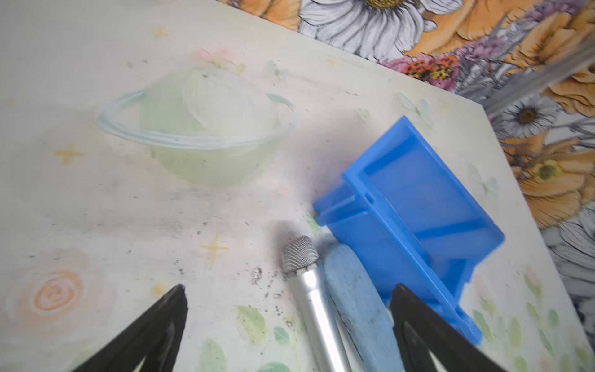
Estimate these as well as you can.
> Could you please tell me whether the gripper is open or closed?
The gripper is open, with a wide gap between its two dark fingers.
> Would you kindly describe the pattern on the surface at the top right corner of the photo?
It has a pattern of large flowers, mostly in orange, white and grey.
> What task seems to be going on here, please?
The gripper seems to be approaching objects on a table, perhaps to pick one up, though the exact goal isn't clear.
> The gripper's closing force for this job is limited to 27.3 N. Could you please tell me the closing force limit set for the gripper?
The closing force limit is 27.3 N.
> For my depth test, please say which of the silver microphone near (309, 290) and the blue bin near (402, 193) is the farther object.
the blue bin
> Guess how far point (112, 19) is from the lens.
Roughly 311mm.
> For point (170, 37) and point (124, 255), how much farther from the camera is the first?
Roughly 119mm farther from the camera.
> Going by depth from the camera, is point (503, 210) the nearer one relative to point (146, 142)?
no
